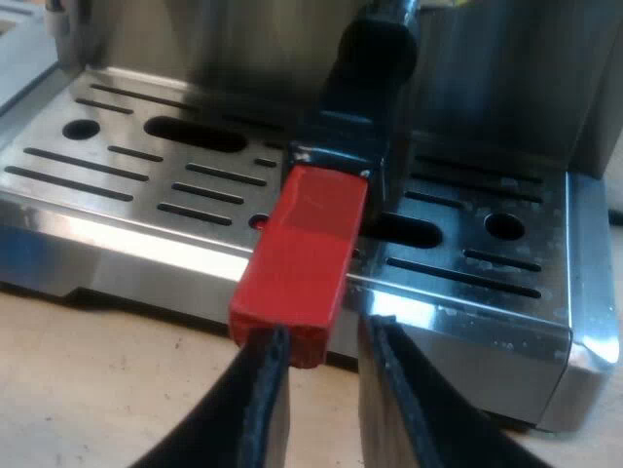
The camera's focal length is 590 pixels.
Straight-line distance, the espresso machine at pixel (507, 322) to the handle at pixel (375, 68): 12 cm.
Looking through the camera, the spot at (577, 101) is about 30 cm away.
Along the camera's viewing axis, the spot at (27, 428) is 26 cm out.
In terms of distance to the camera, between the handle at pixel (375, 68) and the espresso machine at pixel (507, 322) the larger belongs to the espresso machine.
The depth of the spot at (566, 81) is 29 cm.
